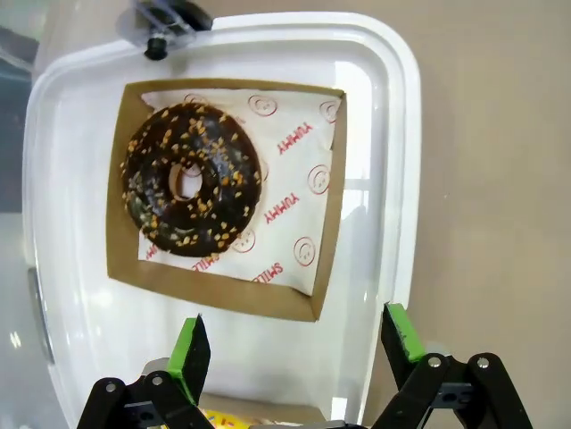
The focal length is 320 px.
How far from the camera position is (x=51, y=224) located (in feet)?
0.76

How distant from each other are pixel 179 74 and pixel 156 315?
0.585ft

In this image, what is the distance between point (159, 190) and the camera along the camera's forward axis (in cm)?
18.4

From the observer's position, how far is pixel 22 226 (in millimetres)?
219

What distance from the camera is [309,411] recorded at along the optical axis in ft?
0.68

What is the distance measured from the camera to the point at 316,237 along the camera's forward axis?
0.660ft

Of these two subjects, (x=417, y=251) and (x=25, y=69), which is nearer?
(x=417, y=251)

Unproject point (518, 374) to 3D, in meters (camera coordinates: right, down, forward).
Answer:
(0.198, 0.132, 0.199)

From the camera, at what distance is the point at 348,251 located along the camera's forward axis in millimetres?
200

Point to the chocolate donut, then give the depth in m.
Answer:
(193, 179), 0.200 m

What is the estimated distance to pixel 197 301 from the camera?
18.6cm

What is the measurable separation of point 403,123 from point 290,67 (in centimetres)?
7.9

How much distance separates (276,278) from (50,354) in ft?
0.80

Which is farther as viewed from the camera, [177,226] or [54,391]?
[54,391]

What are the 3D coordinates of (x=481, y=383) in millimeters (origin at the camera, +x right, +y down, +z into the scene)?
(63, 53, 80)

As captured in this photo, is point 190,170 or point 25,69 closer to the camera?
point 190,170

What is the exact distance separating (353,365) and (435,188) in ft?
0.43

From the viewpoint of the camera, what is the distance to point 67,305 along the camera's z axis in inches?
9.50
